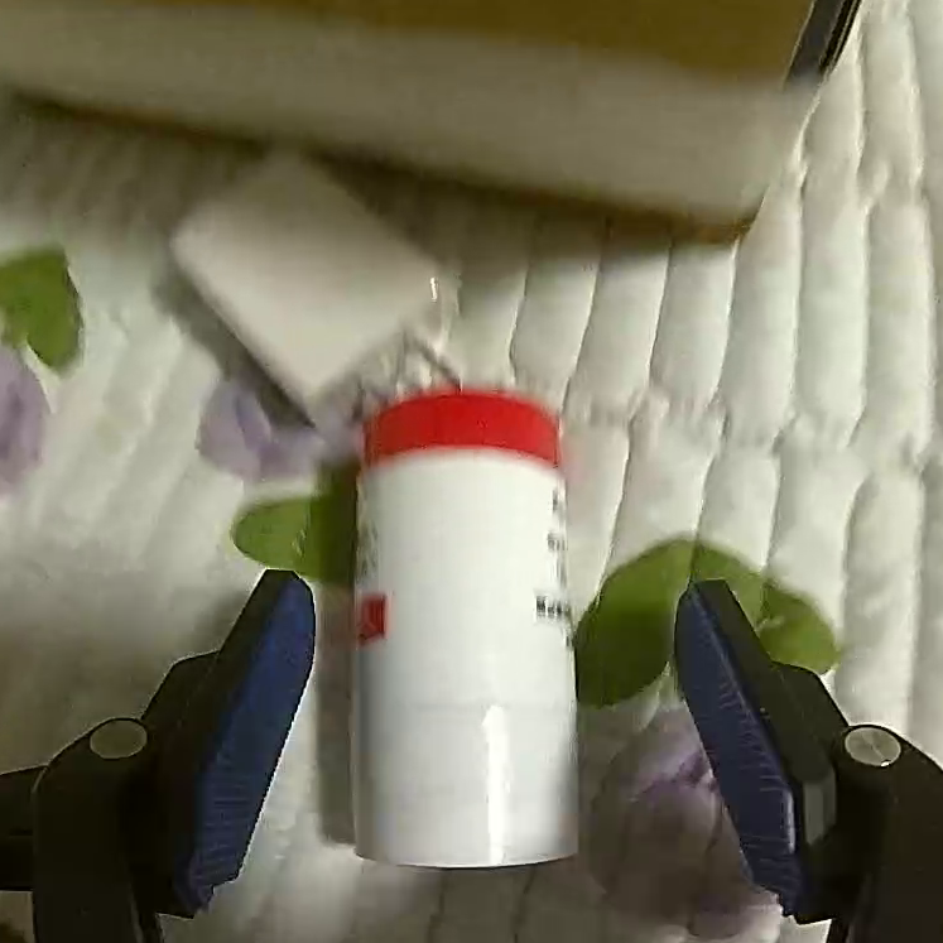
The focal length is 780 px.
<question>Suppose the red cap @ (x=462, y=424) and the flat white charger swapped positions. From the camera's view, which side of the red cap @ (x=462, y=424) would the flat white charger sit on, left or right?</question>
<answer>right</answer>
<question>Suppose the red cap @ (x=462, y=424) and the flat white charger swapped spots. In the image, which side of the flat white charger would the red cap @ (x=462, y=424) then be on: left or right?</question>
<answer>left</answer>
